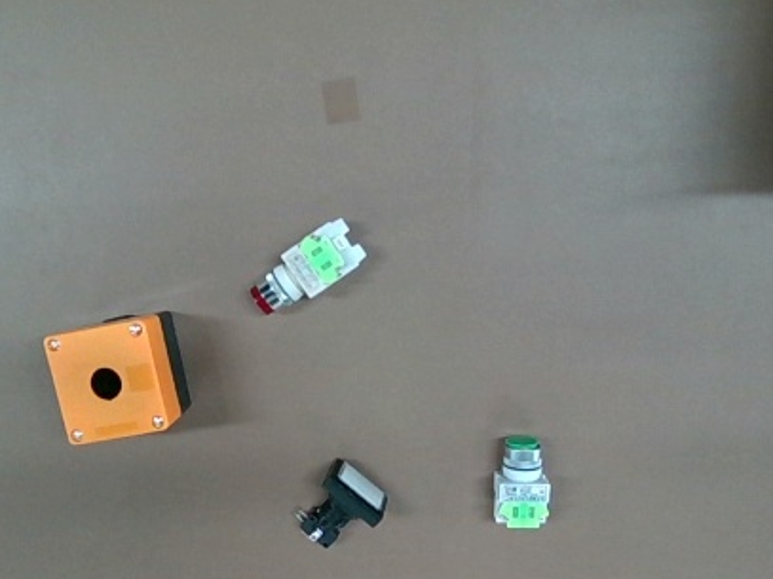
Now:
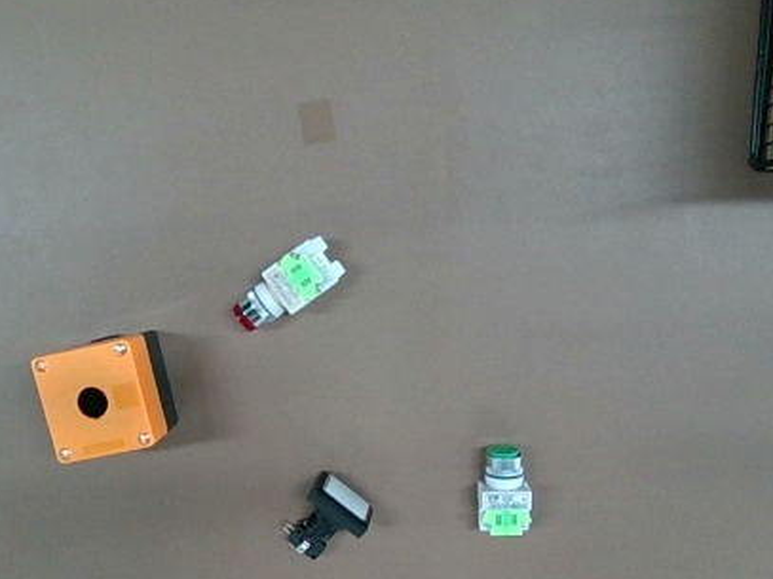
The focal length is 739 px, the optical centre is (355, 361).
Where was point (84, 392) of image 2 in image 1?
[97, 372]
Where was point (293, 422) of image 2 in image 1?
[309, 408]
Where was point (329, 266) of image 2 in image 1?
[350, 250]
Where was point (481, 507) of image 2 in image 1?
[498, 499]
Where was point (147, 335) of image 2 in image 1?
[162, 315]
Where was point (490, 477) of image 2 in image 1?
[508, 468]
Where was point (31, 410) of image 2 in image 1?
[41, 390]
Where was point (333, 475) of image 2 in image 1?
[348, 463]
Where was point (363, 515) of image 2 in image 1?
[378, 504]
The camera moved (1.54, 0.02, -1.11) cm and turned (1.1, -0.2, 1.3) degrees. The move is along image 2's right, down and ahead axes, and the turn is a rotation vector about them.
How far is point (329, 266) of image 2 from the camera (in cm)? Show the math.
Match in image 1: (350, 250)
Lens distortion: small
Corrected for the turn = (350, 250) rotated by (-1.1, 0.2, -1.3) degrees = (350, 265)
Shift in x = 350 - 329 = 21 px
Pixels from centre = 350 - 355 = -5 px
Depth = (focal length × move right - pixels from centre × move ahead) / shift = (739 × 1.54 - (-5) × (-1.11)) / 21 = (1138.06 - 5.55) / 21 = 1132.51 / 21 = 53.9 cm
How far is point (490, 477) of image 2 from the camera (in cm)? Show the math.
Match in image 1: (508, 468)
Lens distortion: small
Corrected for the turn = (508, 468) rotated by (-1.1, 0.2, -1.3) degrees = (514, 479)
Shift in x = 514 - 490 = 24 px
Pixels from centre = 514 - 355 = 159 px
Depth = (focal length × move right - pixels from centre × move ahead) / shift = (739 × 1.54 - 159 × (-1.11)) / 24 = (1138.06 - (-176.49)) / 24 = 1314.55 / 24 = 54.8 cm
